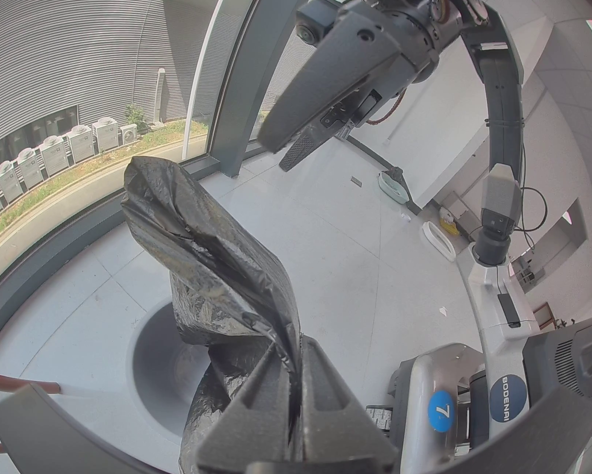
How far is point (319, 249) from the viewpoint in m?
0.83

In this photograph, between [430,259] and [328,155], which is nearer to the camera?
[430,259]

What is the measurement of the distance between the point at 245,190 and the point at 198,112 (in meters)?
0.40

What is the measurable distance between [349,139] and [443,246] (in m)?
2.15

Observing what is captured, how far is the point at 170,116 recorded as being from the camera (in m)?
0.52

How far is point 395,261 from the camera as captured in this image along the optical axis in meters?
1.07

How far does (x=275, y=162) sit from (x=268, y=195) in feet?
1.29

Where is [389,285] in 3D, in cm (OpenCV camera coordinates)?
(47.3, 24.0, 88.8)

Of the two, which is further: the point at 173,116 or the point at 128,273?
the point at 173,116

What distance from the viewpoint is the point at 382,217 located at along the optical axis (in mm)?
1381

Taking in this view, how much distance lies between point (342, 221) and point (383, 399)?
33.94 inches

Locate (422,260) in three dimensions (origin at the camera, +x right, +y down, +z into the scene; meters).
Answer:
(0.933, 0.168, 1.256)

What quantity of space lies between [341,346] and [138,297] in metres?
0.62

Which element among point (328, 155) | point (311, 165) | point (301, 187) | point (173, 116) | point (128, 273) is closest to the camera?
point (128, 273)

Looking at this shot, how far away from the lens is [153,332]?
21.4 centimetres

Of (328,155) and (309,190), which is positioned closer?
(309,190)

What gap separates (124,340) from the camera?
31.4 centimetres

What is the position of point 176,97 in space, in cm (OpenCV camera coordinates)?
(-39.8, -47.4, 48.8)

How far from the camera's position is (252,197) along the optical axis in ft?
2.80

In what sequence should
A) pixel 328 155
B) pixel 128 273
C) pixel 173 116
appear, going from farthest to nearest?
1. pixel 328 155
2. pixel 173 116
3. pixel 128 273

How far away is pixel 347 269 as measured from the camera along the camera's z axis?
32.43 inches

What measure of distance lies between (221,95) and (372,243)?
1.06 metres

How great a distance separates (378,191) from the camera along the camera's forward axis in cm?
176.9
